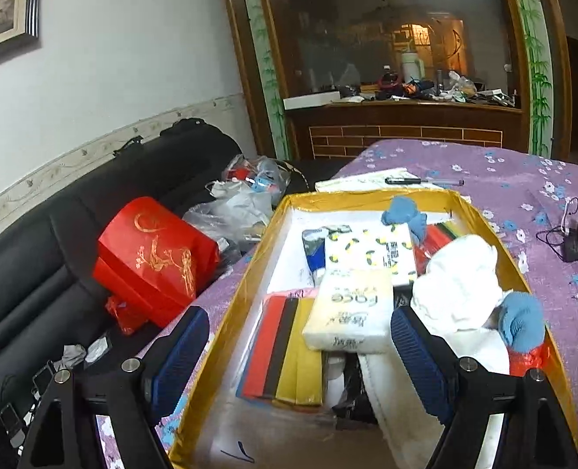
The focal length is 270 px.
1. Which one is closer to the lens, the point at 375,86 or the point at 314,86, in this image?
The point at 375,86
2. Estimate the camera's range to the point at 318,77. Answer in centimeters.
134.6 cm
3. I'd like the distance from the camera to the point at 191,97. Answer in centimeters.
136.0 cm
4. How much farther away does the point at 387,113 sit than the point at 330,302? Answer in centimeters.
93.0 cm
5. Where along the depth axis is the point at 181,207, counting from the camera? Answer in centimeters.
105.5 cm
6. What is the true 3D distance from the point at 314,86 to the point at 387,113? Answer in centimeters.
52.4 cm
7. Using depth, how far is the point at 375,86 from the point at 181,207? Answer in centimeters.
107.7 cm
